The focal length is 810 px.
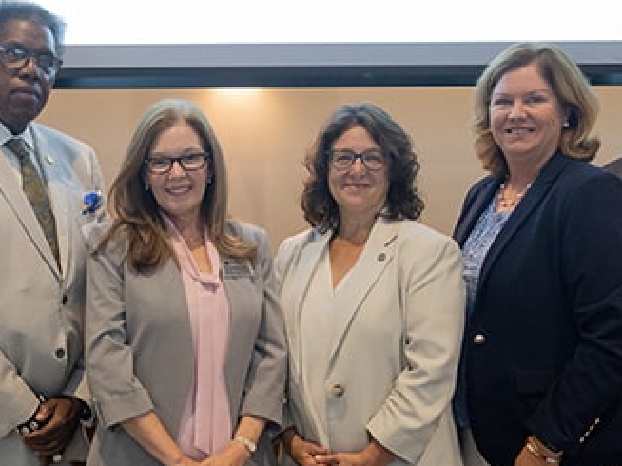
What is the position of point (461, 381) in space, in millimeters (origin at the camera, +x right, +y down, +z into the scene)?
(347, 351, 2042)

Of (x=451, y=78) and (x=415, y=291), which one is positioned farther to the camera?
(x=451, y=78)

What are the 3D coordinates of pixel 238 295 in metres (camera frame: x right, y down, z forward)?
(-0.17, 0.14, 1.82)

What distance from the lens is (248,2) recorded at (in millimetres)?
2782

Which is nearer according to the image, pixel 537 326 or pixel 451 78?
pixel 537 326

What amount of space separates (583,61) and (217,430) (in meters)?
1.93

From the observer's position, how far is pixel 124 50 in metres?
2.74

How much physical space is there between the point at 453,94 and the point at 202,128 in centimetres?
147

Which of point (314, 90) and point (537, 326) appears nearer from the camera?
point (537, 326)

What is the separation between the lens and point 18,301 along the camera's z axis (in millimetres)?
1772

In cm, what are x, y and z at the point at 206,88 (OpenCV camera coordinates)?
(-37, -51, 279)

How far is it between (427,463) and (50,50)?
1290mm

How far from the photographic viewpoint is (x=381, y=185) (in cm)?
195

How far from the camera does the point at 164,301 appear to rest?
5.76 ft

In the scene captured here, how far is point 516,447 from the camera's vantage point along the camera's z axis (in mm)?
1918

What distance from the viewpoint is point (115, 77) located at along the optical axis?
2727 millimetres

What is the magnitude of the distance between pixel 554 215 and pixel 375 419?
1.96ft

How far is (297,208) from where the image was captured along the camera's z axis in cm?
304

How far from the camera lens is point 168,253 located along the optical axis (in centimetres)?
179

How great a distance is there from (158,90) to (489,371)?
1.58 meters

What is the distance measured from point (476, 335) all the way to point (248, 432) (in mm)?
567
